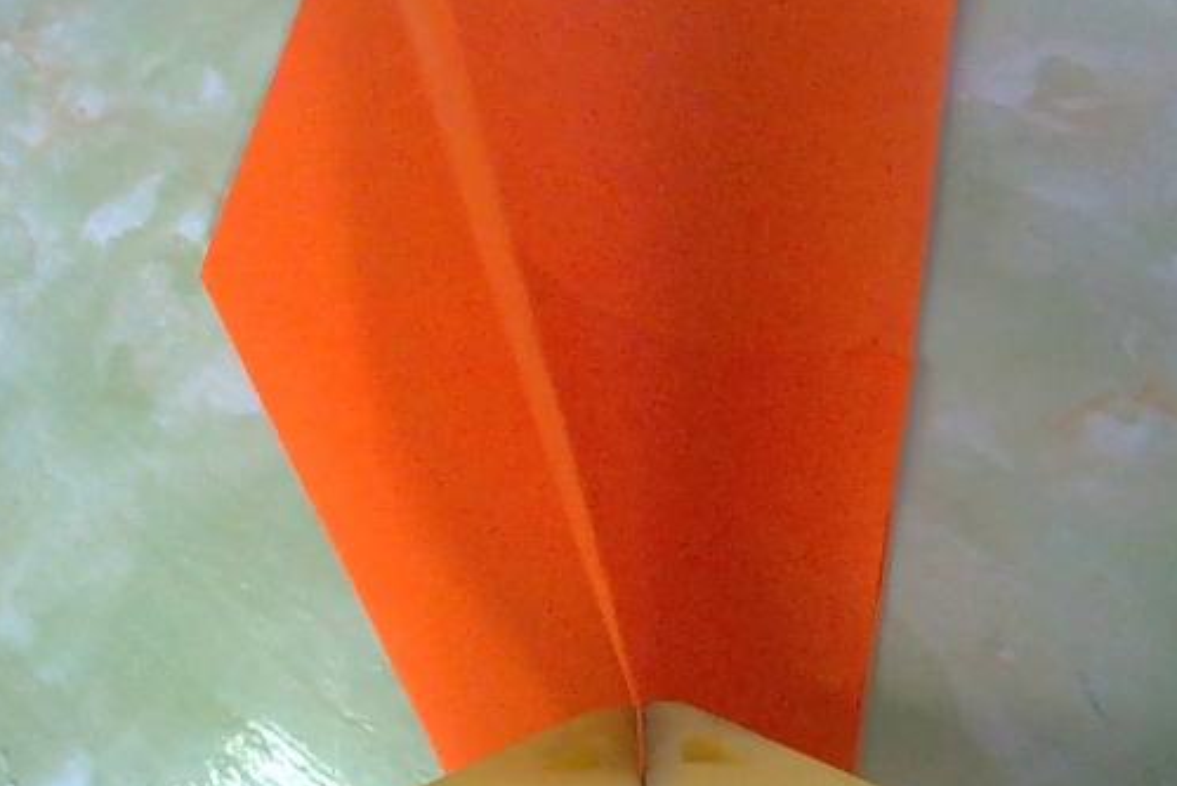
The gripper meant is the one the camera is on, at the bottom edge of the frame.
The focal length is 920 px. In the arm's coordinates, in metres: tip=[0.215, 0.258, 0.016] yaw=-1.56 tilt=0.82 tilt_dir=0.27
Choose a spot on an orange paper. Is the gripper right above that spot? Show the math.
Orange paper: pixel (562, 272)
Where the gripper would land: (655, 751)
Gap right in the picture: about -0.009 m
Gap up in the picture: about 0.057 m
Picture right, in the arm's axes = (cos(yaw), sin(yaw)) = (cos(-1.56), sin(-1.56)) = (0.011, -1.000)
Picture up, in the arm's axes = (-sin(yaw), cos(yaw)) = (1.000, 0.011)
Move = gap right * picture right + gap up * picture up = -0.009 * (0.011, -1.000) + 0.057 * (1.000, 0.011) = (0.057, 0.010) m
New position = tip + move = (0.215, 0.258) + (0.057, 0.010) = (0.272, 0.268) m
Distance to move = sqrt(0.057^2 + 0.010^2) = 0.058 m
Lined up (within 0.02 m)? 0.058 >= 0.02, so no
